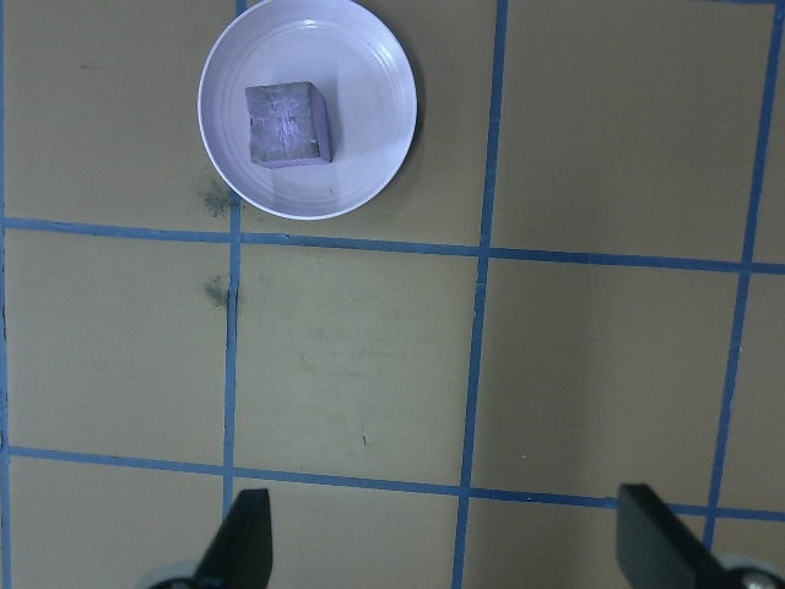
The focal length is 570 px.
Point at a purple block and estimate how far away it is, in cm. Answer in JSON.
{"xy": [290, 134], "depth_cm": 47.8}
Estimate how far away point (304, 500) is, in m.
0.578
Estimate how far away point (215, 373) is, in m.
0.570
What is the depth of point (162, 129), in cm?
54.7
